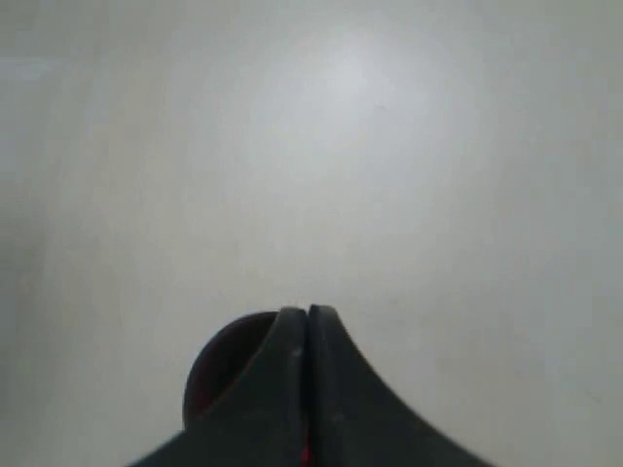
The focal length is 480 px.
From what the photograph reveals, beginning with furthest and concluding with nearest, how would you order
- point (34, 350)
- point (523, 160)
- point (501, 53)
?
point (501, 53) → point (523, 160) → point (34, 350)

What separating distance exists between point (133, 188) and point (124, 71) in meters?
0.09

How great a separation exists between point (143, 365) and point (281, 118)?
0.17m

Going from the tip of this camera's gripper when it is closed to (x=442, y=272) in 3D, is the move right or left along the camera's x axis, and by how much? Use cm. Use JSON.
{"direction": "right", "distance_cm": 7.4}

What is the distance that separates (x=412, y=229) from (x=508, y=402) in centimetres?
10.0

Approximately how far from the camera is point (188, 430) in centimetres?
6.7

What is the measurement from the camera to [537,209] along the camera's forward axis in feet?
0.91

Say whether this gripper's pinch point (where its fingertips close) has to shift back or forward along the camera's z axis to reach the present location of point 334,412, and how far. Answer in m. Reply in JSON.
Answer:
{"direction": "back", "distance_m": 0.048}

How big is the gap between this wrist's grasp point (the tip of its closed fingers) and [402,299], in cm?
15.1

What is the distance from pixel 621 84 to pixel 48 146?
366 mm

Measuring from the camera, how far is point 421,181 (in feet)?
0.94

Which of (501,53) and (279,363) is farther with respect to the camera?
(501,53)

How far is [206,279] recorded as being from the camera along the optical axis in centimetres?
27.0

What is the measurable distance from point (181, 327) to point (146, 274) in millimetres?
37

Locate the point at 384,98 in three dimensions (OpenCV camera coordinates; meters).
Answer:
(0.048, -0.074, 0.310)

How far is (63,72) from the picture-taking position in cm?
32.9

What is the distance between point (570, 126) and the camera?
29.6 cm

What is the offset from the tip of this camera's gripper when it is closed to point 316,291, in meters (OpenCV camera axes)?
(0.004, 0.011, 0.145)

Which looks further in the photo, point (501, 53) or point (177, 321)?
point (501, 53)

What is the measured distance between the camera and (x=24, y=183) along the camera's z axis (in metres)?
0.30

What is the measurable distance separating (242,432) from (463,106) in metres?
0.28

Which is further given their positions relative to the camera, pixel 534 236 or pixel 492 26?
pixel 492 26

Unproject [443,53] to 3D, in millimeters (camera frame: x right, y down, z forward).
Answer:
(89, -106, 321)

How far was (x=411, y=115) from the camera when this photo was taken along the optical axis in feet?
1.00

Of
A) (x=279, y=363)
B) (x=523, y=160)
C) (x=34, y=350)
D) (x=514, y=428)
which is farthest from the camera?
(x=523, y=160)

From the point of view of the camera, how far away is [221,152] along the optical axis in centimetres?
30.0

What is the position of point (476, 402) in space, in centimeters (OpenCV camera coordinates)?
(8.3, 9.4, 24.2)
